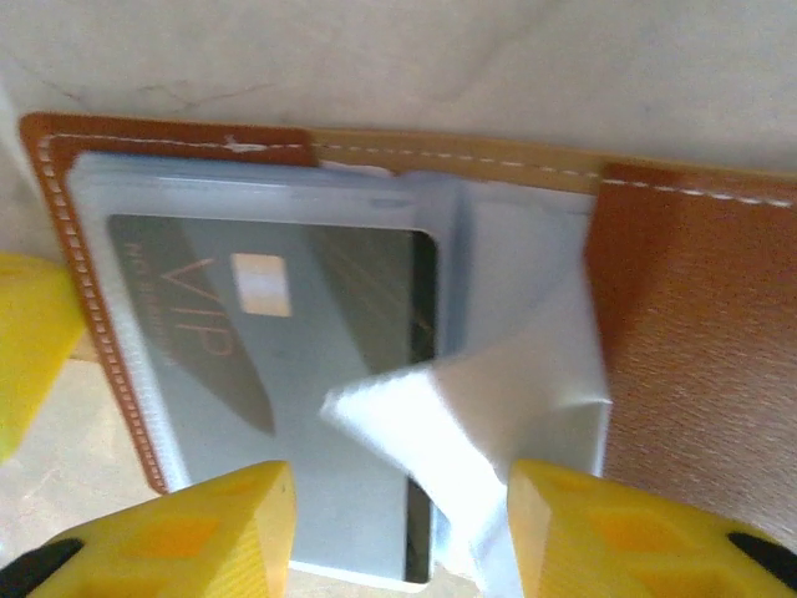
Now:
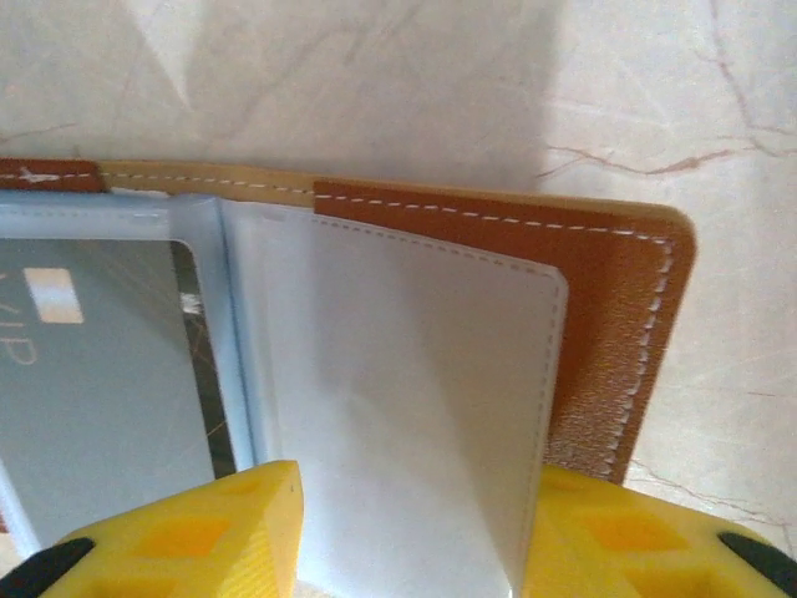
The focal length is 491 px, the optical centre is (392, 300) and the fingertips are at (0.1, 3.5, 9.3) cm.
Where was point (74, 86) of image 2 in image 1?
[274, 39]
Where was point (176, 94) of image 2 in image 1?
[393, 46]
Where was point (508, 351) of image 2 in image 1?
out of view
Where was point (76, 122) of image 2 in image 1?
[272, 82]
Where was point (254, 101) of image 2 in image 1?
[492, 53]
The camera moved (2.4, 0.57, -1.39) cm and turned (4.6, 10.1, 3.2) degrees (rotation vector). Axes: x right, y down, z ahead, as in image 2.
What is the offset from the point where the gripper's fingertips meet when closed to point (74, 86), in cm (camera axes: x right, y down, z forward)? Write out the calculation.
Same point in image 1: (274, 39)
Lens distortion: small
Without the rotation = (274, 39) rotated by (-4.6, -10.1, -3.2) degrees = (170, 83)
Shift in x = 170 − 74 = 96 px
Pixels from centre = 170 − 392 = -222 px
Depth = (focal length × move right − pixels from centre × move ahead) ÷ shift = (491 × 2.4 − (-222) × (-1.39)) ÷ 96 = (1178.4 − 308.58) ÷ 96 = 869.82 ÷ 96 = 9.1 cm
Right of the camera = (x − centre x) × depth ÷ focal length = (74 − 392) × 9.1 ÷ 491 = -5.9 cm
Down from the camera = (y − centre y) × depth ÷ focal length = (86 − 300) × 9.1 ÷ 491 = -4.0 cm
From the fingertips = (right, down, depth) − fingertips = (-5.9, -4.0, 9.1) − (0.1, 3.5, 9.3) = (-6.0, -7.5, -0.2) cm
Between the fingers? no
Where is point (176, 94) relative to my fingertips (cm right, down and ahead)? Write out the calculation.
Same point in image 1: (393, 46)
Lens distortion: small
Without the rotation = (393, 46) rotated by (-4.6, -10.1, -3.2) degrees = (294, 93)
Shift in x = 294 − 176 = 118 px
Pixels from centre = 294 − 392 = -98 px
Depth = (focal length × move right − pixels from centre × move ahead) ÷ shift = (491 × 2.4 − (-98) × (-1.39)) ÷ 118 = (1178.4 − 136.22) ÷ 118 = 1042.18 ÷ 118 = 8.8 cm
Right of the camera = (x − centre x) × depth ÷ focal length = (176 − 392) × 8.8 ÷ 491 = -3.9 cm
Down from the camera = (y − centre y) × depth ÷ focal length = (94 − 300) × 8.8 ÷ 491 = -3.7 cm
From the fingertips = (right, down, depth) − fingertips = (-3.9, -3.7, 8.8) − (0.1, 3.5, 9.3) = (-4.0, -7.2, -0.5) cm
Between the fingers? no
